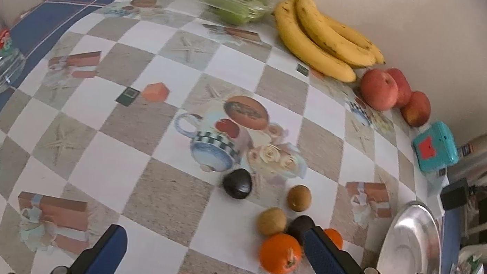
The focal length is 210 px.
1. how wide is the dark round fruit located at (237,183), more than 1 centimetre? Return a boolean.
true
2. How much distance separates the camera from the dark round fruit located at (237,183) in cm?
I'd estimate 18.0 centimetres.
